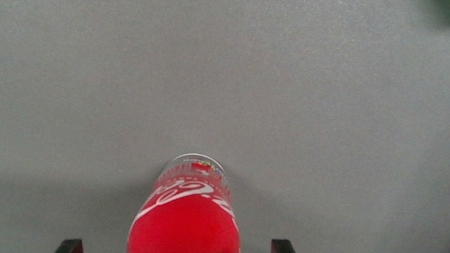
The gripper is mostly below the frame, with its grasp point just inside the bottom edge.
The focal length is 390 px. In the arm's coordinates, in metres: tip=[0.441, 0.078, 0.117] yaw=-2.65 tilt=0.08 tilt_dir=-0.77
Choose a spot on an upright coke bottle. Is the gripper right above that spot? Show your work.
Upright coke bottle: at (184, 250)
Where the gripper would land: (172, 251)
Offset right in the image ≈ 0.005 m
Offset up in the image ≈ 0.004 m
Image right, in the arm's axes = (cos(yaw), sin(yaw)) = (cos(-2.65), sin(-2.65)) = (-0.882, -0.472)
Image up, in the arm's axes = (-sin(yaw), cos(yaw)) = (0.472, -0.882)
Move = offset right * image right + offset up * image up = 0.005 * (-0.882, -0.472) + 0.004 * (0.472, -0.882) = (-0.003, -0.006) m
New position = tip + move = (0.441, 0.078) + (-0.003, -0.006) = (0.438, 0.072) m
Distance to move = sqrt((-0.003)^2 + (-0.006)^2) = 0.007 m
Lined up (within 0.02 m)? 0.007 < 0.02, so yes
